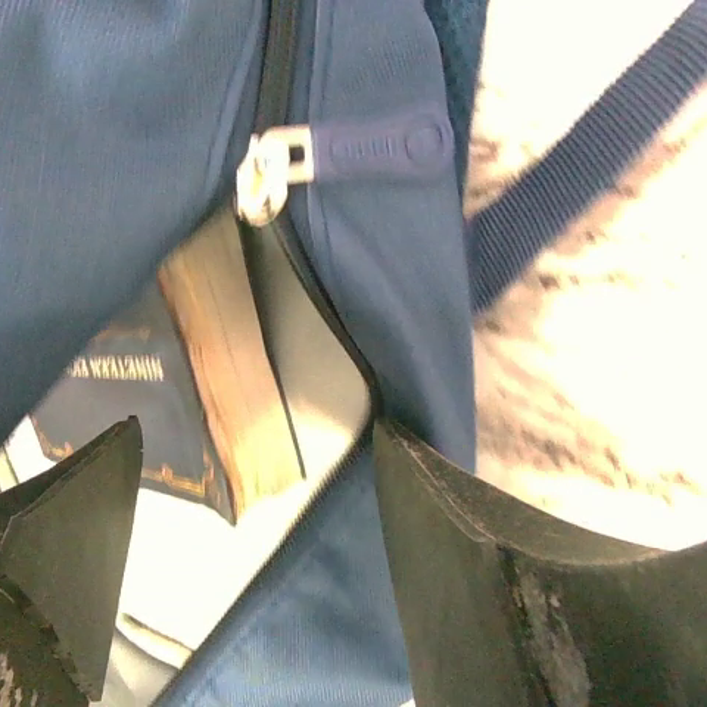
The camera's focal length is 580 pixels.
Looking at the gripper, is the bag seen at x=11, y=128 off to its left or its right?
Left
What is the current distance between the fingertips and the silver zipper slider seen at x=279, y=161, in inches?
Approx. 2.6 inches
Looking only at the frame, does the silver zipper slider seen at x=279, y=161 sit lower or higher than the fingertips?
Higher
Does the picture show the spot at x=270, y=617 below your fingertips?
Yes
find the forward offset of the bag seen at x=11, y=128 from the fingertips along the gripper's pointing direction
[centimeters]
Approx. 3.0 centimeters
